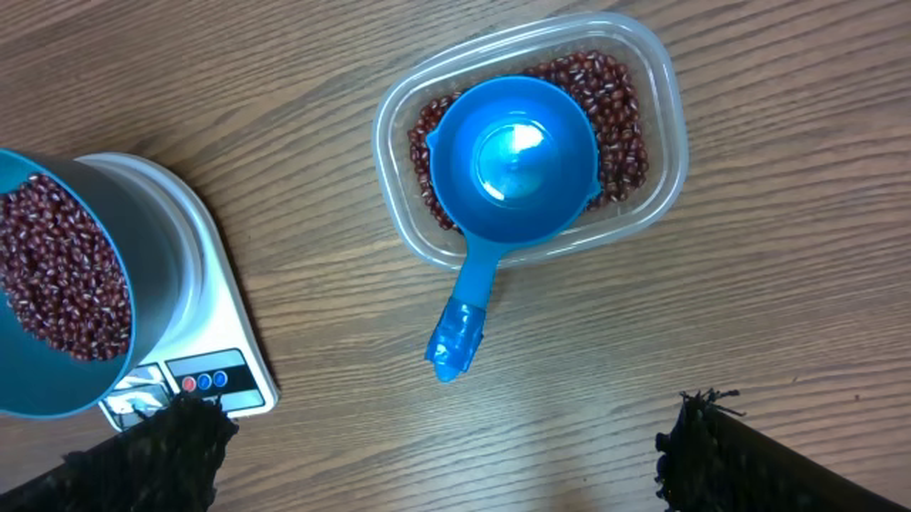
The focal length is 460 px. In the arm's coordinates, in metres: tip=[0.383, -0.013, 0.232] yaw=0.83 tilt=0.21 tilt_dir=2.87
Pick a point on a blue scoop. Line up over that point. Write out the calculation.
Blue scoop: pixel (510, 142)
Spot straight below the gripper: (482, 249)
Gap right in the picture ≈ 0.014 m
Gap up in the picture ≈ 0.056 m
Picture right, in the arm's axes = (cos(yaw), sin(yaw)) = (cos(0.83), sin(0.83)) = (0.675, 0.738)
Picture up, in the arm's axes = (-sin(yaw), cos(yaw)) = (-0.738, 0.675)
Move = gap right × picture right + gap up × picture up = 0.014 × (0.675, 0.738) + 0.056 × (-0.738, 0.675) = (-0.032, 0.048) m
Target = tip + move = (0.383, -0.013) + (-0.032, 0.048) = (0.351, 0.035) m
Length of the move = √((-0.032)² + 0.048²) = 0.058 m
Lined up before the move (within 0.02 m)? 0.058 ≥ 0.02, so no
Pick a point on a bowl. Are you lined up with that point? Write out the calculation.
Bowl: pixel (494, 56)
Spot straight below the gripper: (482, 249)
Gap right in the picture ≈ 0.004 m
Gap up in the picture ≈ 0.100 m
Picture right, in the arm's axes = (cos(yaw), sin(yaw)) = (cos(0.83), sin(0.83)) = (0.675, 0.738)
Picture up, in the arm's axes = (-sin(yaw), cos(yaw)) = (-0.738, 0.675)
Move = gap right × picture right + gap up × picture up = 0.004 × (0.675, 0.738) + 0.100 × (-0.738, 0.675) = (-0.071, 0.070) m
Target = tip + move = (0.383, -0.013) + (-0.071, 0.070) = (0.312, 0.057) m
Length of the move = √((-0.071)² + 0.070²) = 0.100 m
Lined up (within 0.02 m)? 0.100 ≥ 0.02, so no
